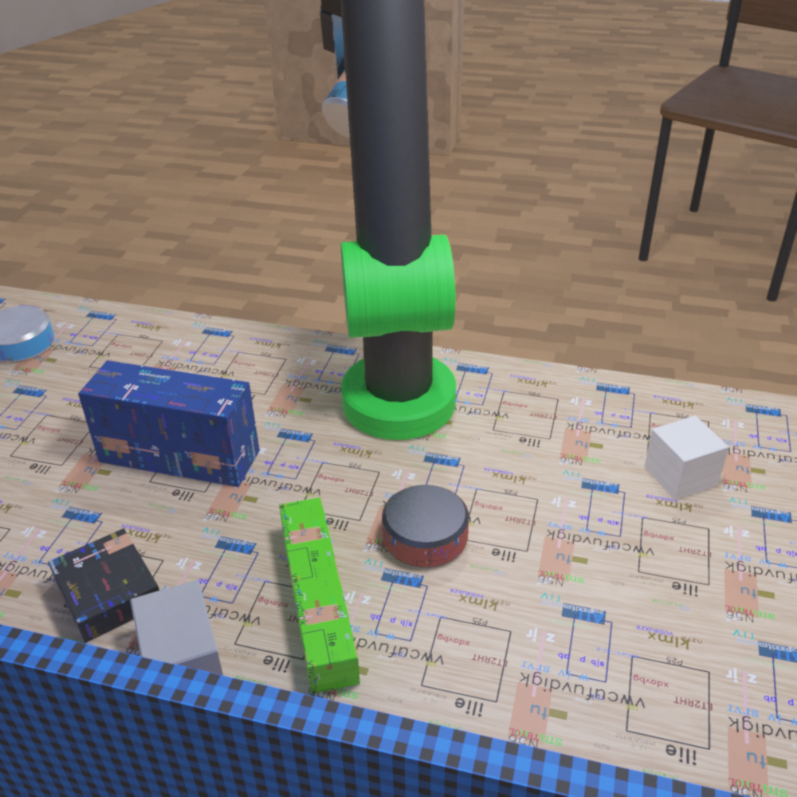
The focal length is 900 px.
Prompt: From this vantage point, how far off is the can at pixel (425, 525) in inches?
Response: 33.8 inches

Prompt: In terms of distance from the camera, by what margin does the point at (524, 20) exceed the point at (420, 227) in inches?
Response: 142.3 inches

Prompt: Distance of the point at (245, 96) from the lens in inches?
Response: 147.7 inches

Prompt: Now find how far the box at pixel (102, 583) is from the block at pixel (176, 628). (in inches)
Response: 4.1 inches

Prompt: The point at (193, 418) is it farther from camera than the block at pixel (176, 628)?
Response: Yes

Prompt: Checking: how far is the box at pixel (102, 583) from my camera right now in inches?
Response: 32.2 inches

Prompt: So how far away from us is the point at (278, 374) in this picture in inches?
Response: 43.6 inches

